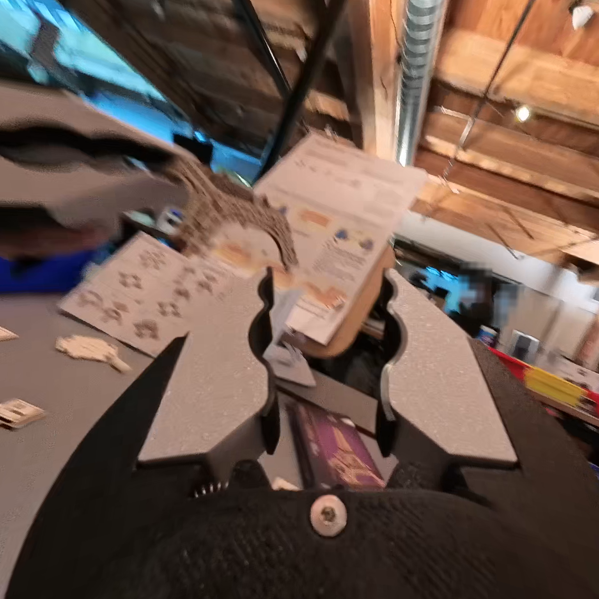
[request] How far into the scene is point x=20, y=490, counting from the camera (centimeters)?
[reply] 21.7 centimeters
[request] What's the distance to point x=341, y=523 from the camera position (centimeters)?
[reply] 5.0 centimeters
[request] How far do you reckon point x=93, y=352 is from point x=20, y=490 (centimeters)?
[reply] 20.6 centimeters
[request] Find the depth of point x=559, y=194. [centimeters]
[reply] 453.1 centimeters
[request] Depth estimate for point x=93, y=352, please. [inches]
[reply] 15.8 inches
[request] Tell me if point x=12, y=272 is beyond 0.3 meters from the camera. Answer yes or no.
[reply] yes
